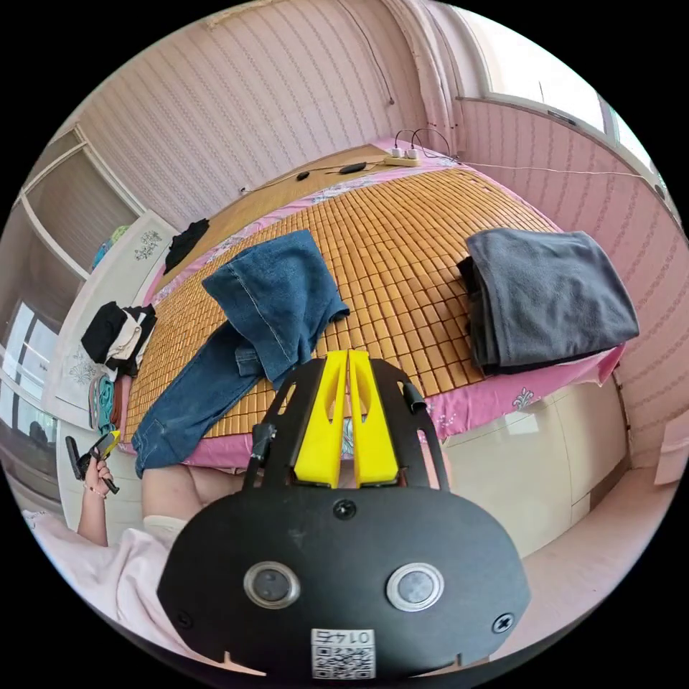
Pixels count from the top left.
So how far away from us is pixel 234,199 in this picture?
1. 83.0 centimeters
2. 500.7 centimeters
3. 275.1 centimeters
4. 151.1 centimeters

4. 151.1 centimeters

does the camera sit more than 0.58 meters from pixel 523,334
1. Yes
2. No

2. No

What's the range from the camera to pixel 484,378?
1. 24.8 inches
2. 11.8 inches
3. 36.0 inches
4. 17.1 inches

2. 11.8 inches

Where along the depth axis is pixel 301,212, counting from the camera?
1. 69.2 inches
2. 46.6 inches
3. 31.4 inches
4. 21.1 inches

3. 31.4 inches

